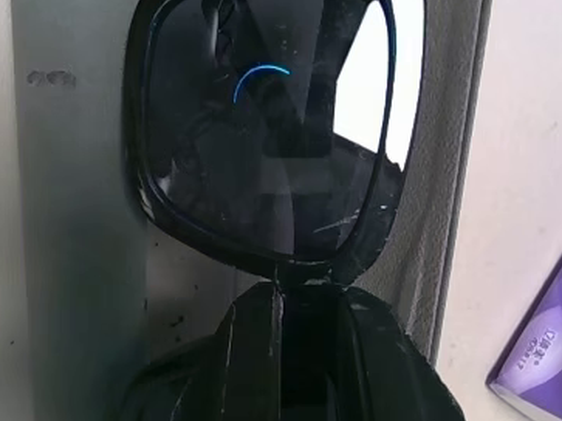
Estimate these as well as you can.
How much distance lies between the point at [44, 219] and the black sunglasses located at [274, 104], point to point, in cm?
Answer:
5.1 centimeters
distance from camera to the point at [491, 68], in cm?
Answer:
21.0 centimeters
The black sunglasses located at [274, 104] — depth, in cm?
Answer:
10.9 centimeters
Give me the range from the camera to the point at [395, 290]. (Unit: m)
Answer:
0.147 meters
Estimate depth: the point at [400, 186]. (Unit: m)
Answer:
0.113 meters
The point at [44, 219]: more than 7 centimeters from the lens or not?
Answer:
Yep
